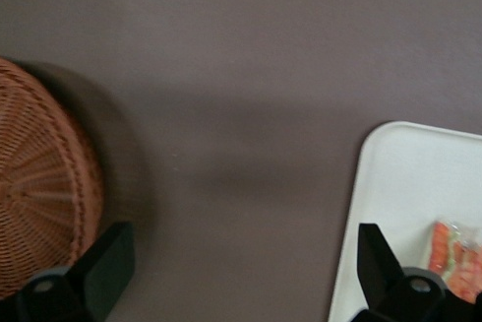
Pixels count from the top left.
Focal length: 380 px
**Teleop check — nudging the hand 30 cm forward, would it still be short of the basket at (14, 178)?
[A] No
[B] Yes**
A

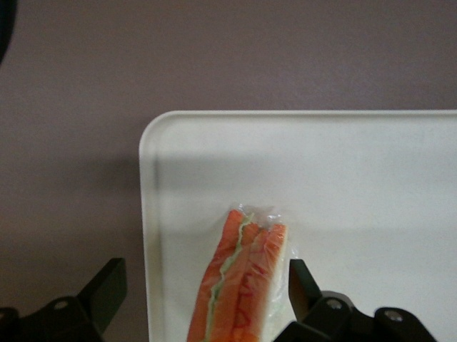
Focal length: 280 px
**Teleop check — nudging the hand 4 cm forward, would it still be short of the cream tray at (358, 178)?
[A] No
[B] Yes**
B

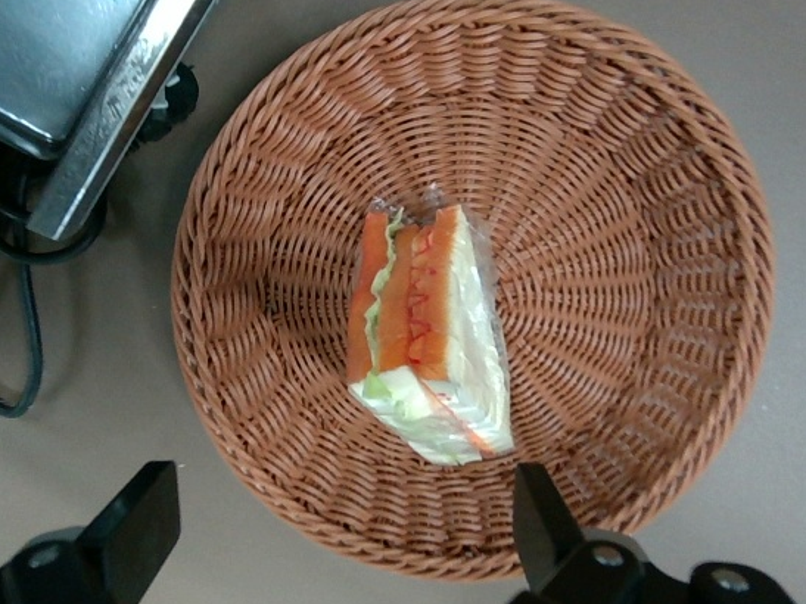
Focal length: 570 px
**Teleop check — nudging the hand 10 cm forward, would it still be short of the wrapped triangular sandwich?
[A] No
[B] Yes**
A

